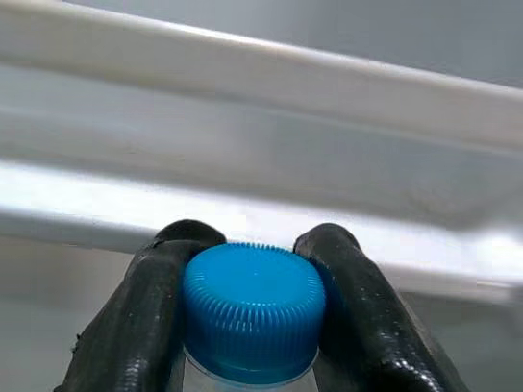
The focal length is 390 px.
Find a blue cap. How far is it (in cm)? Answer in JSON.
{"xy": [252, 298], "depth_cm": 6.9}
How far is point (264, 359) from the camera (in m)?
0.069
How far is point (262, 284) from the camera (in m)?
0.073
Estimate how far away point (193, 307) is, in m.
0.070
